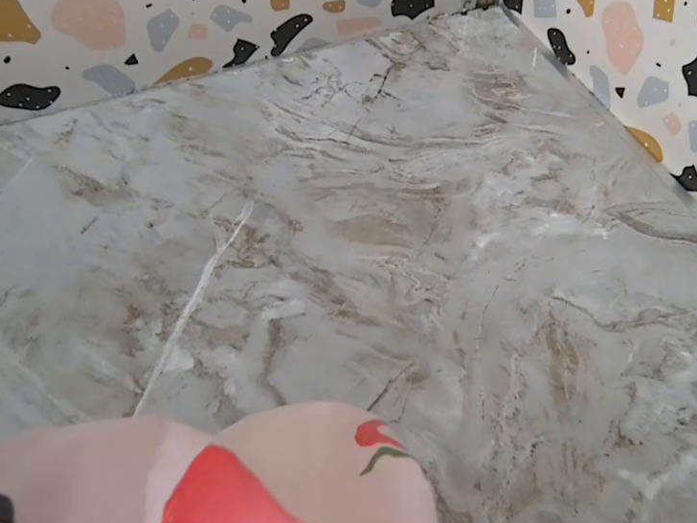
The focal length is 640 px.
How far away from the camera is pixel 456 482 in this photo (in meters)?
0.39

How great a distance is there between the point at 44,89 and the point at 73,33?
0.06 metres

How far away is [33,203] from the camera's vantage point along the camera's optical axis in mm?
511

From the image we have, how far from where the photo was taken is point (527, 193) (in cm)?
53.0

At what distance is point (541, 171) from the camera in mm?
544

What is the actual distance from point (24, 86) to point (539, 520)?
0.55 metres

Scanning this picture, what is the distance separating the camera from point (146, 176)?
52.9cm

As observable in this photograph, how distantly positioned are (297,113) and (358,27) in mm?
195

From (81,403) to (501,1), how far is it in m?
0.58

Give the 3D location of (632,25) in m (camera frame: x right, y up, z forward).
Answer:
(0.267, 0.207, 0.559)

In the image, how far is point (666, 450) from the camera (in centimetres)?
40.1

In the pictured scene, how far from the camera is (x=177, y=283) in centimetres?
47.2

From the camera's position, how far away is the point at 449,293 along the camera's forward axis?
1.538ft

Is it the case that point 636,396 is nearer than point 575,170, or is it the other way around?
point 636,396

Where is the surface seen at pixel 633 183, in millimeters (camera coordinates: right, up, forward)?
(255, 65, 539)

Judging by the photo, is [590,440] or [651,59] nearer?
[590,440]

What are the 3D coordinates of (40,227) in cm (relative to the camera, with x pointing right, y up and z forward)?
(-21.6, 2.5, 49.9)

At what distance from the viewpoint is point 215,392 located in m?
0.43

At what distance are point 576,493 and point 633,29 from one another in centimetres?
39.8

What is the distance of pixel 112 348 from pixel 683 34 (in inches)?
19.72

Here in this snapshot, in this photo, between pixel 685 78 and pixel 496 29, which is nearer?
pixel 685 78

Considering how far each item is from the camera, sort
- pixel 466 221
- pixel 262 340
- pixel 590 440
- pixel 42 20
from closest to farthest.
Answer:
pixel 590 440
pixel 262 340
pixel 466 221
pixel 42 20

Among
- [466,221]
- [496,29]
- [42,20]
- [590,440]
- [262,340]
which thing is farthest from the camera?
[496,29]
